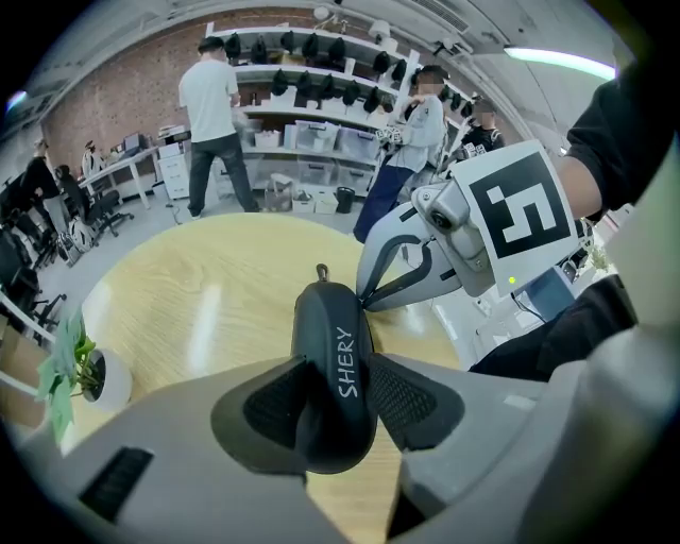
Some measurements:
The round wooden table at (192, 309) sits 146 mm from the camera.
The camera is separated from point (452, 332) by 1003 mm.
By my estimate, point (321, 350) is 99 mm from the camera.
Along the camera's viewing axis, point (268, 224) is 267 mm out.
The photo places point (341, 345) at a depth of 100 mm.
Point (341, 345) and the round wooden table at (192, 309) sit about 176 mm from each other.
